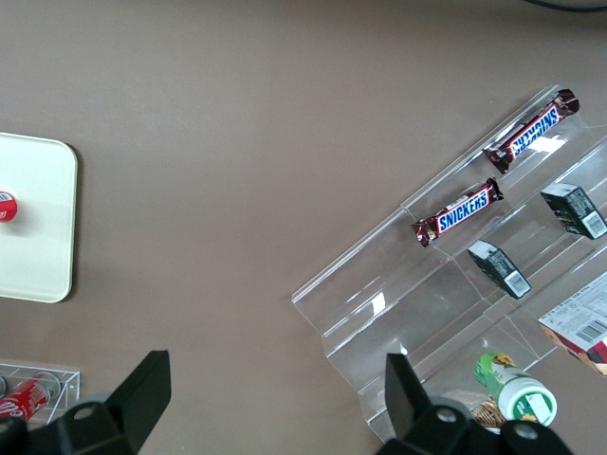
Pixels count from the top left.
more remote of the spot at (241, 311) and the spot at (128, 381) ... the spot at (241, 311)
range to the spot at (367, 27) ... 0.560 m
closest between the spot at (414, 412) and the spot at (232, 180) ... the spot at (414, 412)
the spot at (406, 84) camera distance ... 0.572 m
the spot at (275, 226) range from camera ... 0.603 m
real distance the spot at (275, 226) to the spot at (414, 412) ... 0.508 m
